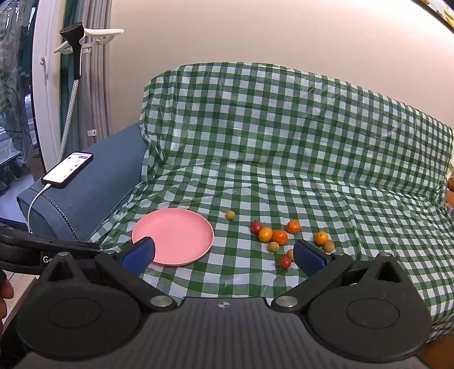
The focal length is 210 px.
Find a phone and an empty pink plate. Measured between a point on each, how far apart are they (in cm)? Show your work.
Phone: at (67, 169), depth ≈ 41.8 cm
Empty pink plate: at (173, 236), depth ≈ 52.2 cm
Gap across the image ≈ 30.5 cm
Depth gap = 52.2 − 41.8 = 10.4 cm
Straight-line distance = √(gap across the image² + depth gap²) = √(30.5² + 10.4²) = 32.2 cm
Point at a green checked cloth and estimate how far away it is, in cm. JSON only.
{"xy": [283, 184], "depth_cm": 79.5}
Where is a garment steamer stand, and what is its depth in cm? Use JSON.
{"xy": [75, 51], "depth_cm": 58.9}
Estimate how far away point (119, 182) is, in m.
0.560
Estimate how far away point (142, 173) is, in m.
0.672
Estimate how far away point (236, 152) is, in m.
0.844
